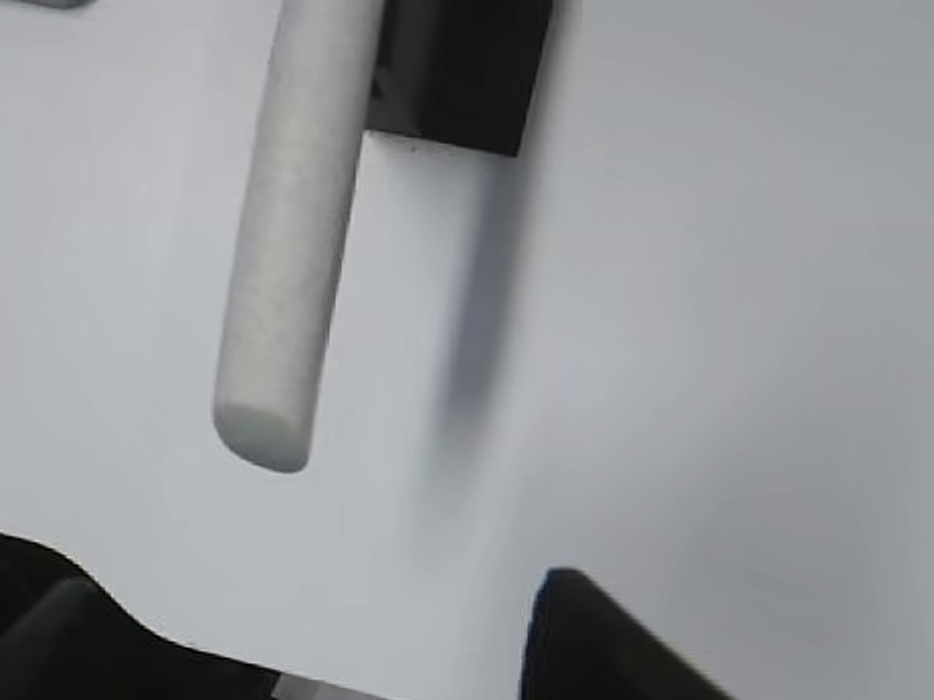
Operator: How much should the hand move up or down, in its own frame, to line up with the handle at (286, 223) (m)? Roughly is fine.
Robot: 0.04 m up
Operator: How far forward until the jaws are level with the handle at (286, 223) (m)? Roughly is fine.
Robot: 0.08 m
